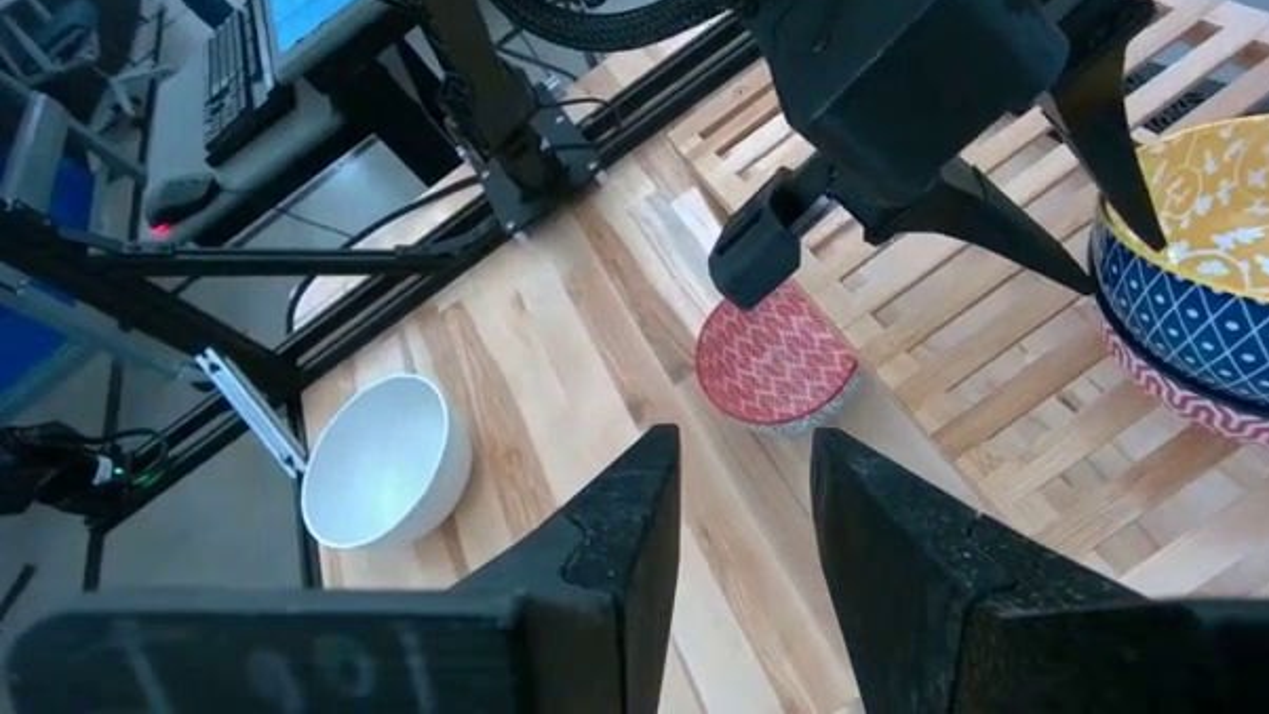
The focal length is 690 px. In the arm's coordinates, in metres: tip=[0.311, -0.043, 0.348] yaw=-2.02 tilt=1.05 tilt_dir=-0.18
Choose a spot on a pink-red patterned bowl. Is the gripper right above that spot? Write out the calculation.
Pink-red patterned bowl: pixel (776, 359)
Where the gripper would land: below the image
Error right in the image: about -0.077 m
Error up in the image: about 0.229 m
Image right, in the arm's axes = (cos(yaw), sin(yaw)) = (cos(-2.02), sin(-2.02)) = (-0.434, -0.901)
Image up, in the arm's axes = (-sin(yaw), cos(yaw)) = (0.901, -0.434)
Move = error right * image right + error up * image up = -0.077 * (-0.434, -0.901) + 0.229 * (0.901, -0.434) = (0.240, -0.030) m
Target = tip + move = (0.311, -0.043) + (0.240, -0.030) = (0.551, -0.073) m
Length of the move = sqrt(0.240^2 + (-0.030)^2) = 0.242 m
Lined up (within 0.02 m)? 0.242 >= 0.02, so no
